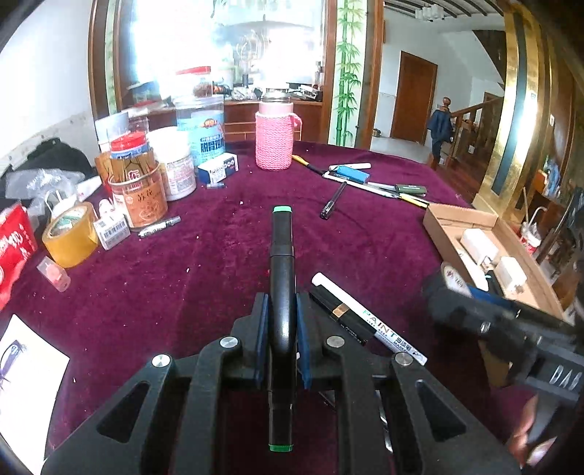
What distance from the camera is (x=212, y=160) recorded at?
0.410 meters

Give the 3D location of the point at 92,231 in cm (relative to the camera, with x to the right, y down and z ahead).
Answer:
(-27.9, -1.3, 25.0)

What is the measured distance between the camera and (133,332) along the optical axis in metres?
0.174

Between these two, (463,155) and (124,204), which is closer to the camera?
(124,204)

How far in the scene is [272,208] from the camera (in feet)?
1.133

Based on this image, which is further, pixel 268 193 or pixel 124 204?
pixel 268 193

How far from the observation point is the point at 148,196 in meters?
0.272

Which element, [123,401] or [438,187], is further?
[438,187]

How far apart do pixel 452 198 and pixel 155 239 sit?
618 mm

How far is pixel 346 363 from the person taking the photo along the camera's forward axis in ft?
0.216

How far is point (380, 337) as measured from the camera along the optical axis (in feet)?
0.572

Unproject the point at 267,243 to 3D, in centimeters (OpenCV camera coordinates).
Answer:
(-1.6, 0.4, 28.3)

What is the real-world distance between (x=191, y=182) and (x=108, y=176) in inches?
6.02

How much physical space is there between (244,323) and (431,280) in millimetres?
115

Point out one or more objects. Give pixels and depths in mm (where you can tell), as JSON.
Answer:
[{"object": "red packet", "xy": [15, 252]}, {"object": "box", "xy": [460, 216], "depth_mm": 311}, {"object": "yellow tape roll", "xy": [71, 238]}, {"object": "pink knitted bottle", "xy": [274, 139], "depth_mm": 412}, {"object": "black marker", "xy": [281, 234], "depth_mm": 134}]

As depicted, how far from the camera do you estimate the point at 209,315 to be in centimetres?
19.9

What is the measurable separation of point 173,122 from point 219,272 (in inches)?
45.03

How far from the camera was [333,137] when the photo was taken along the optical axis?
125.3 cm
